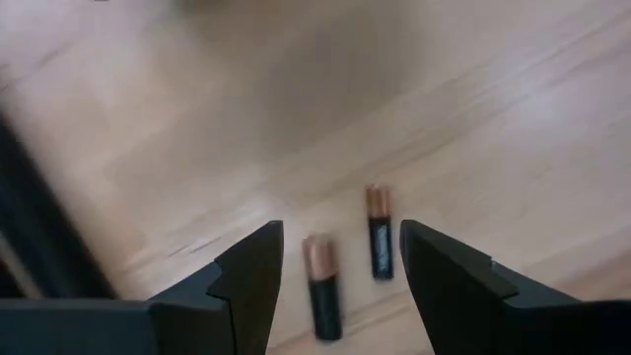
- Camera-to-spot at <518, 65> range?
A. 12.8 cm B. 7.9 cm C. 4.9 cm D. 3.0 cm
- A
- Give me the range from the camera to the spot at <392, 197>.
A. 26.8 cm B. 49.2 cm C. 14.6 cm
- C
- I want to know how far the spot at <417, 171> is from the camera.
A. 14.2 cm B. 9.6 cm C. 6.5 cm D. 4.4 cm
- A
- Report the depth value at the spot at <581, 56>.
A. 51.1 cm B. 25.2 cm C. 12.4 cm
- C
- Give the 3D distance separating the spot at <392, 197> and the spot at <417, 171>. (in cm)
- 1.6 cm
